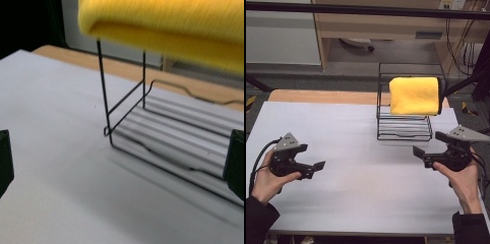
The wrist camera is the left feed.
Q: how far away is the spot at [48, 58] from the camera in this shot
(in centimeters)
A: 60.8 centimeters.
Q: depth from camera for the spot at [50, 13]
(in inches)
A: 58.0 inches.
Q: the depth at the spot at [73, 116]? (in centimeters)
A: 40.7 centimeters.
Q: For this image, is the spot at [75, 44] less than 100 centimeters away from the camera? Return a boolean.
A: False
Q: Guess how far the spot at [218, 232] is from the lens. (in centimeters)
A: 25.0 centimeters.
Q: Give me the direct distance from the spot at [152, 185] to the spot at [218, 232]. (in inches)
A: 3.4 inches.
